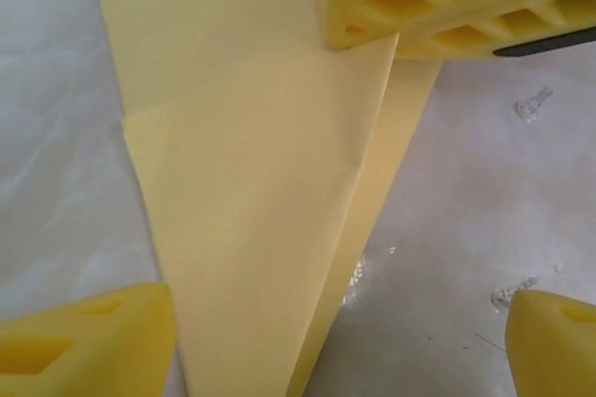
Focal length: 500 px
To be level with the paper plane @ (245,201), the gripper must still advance 2.6 cm.
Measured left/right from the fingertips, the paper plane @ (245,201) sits 2.2 cm to the left.
